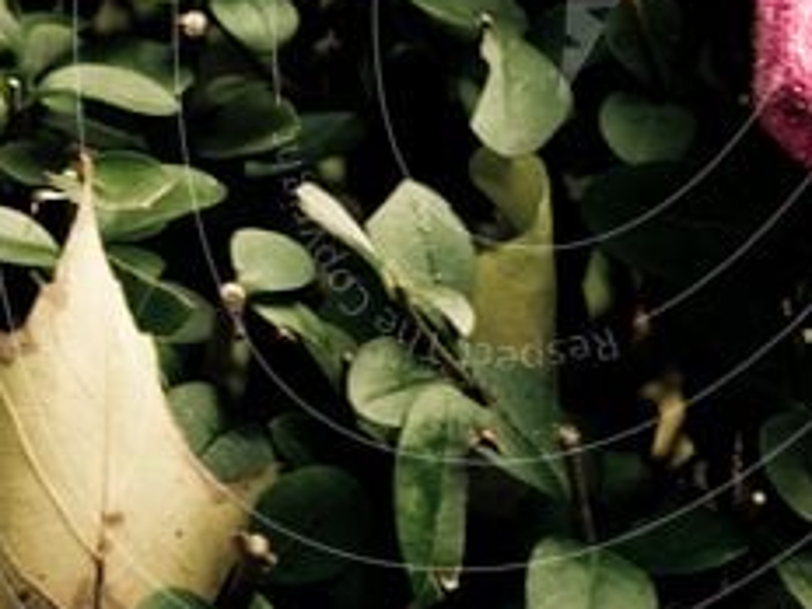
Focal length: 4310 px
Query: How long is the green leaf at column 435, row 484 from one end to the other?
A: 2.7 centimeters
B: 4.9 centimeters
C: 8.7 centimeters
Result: A
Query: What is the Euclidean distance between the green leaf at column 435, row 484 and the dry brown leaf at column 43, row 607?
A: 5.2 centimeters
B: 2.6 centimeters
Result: A
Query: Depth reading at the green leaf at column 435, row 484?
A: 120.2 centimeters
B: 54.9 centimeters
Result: B
